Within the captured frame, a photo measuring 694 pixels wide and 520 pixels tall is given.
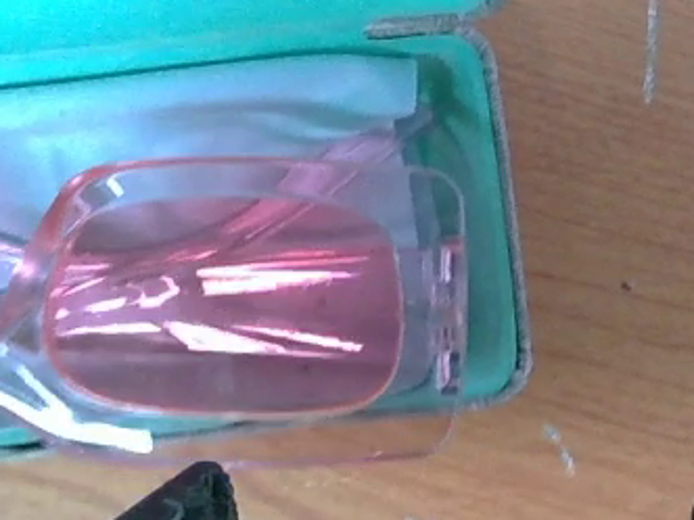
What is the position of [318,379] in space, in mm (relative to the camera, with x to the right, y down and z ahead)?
(-4, 18, 126)

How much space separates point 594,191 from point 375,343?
5.7 centimetres

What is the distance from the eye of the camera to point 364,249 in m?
0.128

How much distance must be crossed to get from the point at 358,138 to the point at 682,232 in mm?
68

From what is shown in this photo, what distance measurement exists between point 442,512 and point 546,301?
4.4 cm

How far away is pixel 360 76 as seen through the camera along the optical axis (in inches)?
5.25

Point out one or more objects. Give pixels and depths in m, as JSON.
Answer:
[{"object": "red sunglasses", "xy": [189, 301], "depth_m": 0.126}, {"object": "light cloth", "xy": [105, 124], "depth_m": 0.134}, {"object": "open grey case", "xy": [513, 249], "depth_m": 0.140}]

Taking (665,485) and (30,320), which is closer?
(30,320)

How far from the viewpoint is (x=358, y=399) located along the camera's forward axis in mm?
126

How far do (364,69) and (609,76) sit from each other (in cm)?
5.2

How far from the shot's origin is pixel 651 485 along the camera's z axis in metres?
0.152

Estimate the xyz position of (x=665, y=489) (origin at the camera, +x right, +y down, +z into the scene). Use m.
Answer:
(0.061, 0.044, 0.151)

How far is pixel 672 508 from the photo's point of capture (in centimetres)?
15.1

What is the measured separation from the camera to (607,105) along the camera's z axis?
0.154 metres

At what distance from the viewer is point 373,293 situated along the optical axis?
0.127 metres

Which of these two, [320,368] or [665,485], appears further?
[665,485]

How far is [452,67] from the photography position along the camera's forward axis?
5.48 inches
